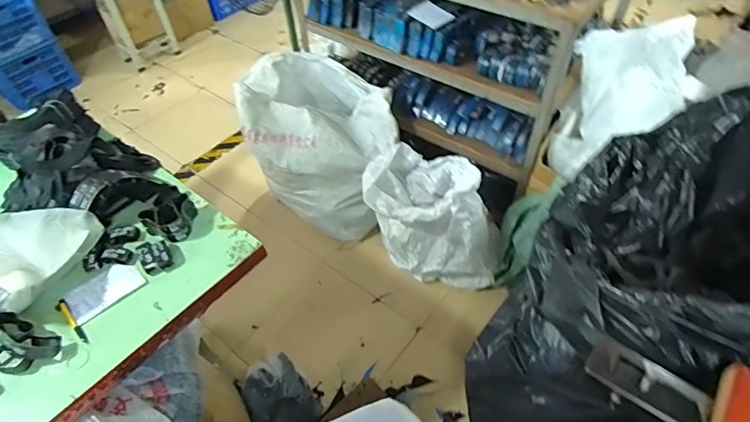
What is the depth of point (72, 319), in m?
0.963
